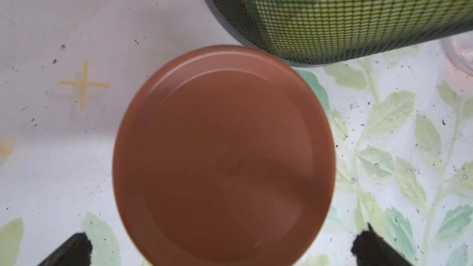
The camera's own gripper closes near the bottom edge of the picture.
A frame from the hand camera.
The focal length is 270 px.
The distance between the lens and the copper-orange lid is 0.095 m.
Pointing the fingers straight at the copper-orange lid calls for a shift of 0.001 m left and 0.029 m up.
